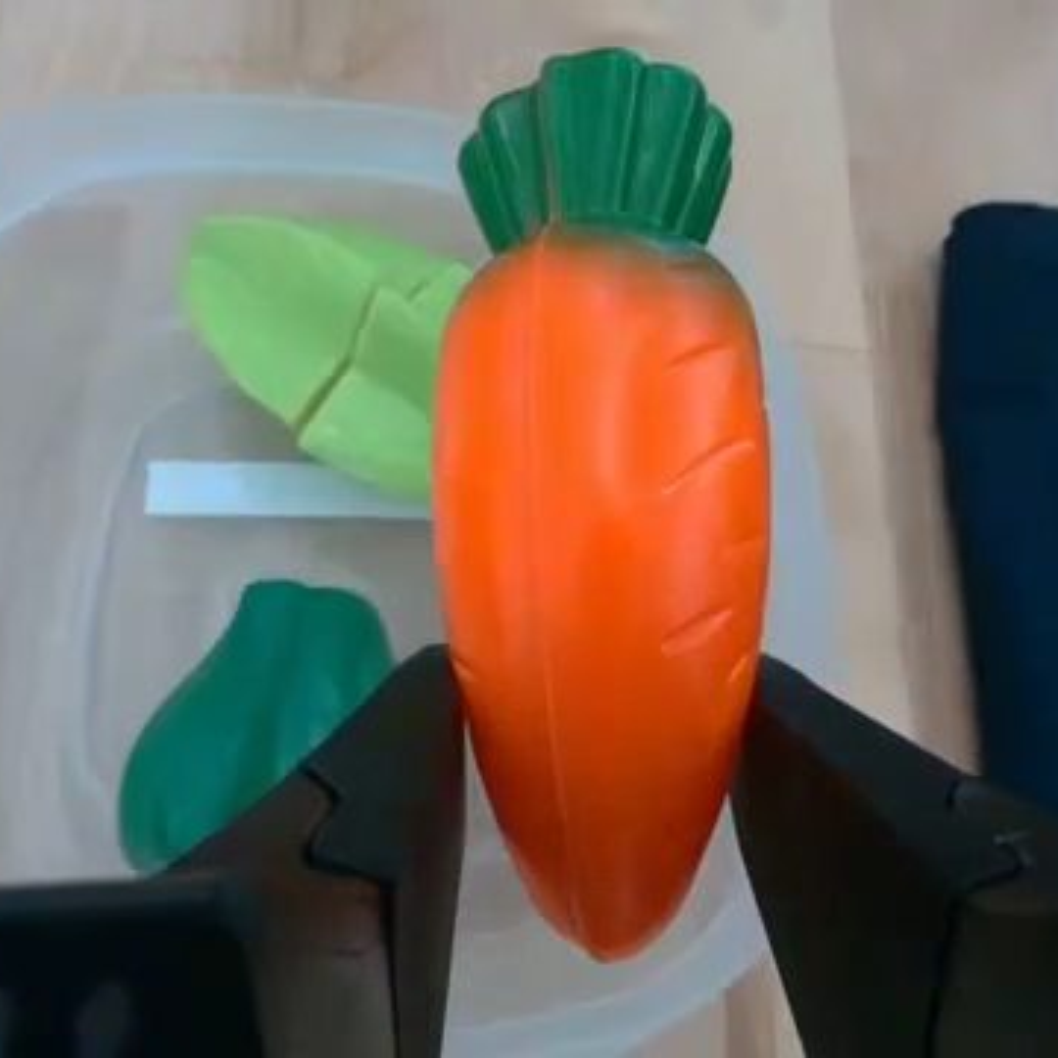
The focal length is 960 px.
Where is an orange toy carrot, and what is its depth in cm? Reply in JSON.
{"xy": [601, 427], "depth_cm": 9.0}
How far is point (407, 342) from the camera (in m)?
0.176
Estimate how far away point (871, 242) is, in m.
0.261
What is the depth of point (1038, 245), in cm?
24.7
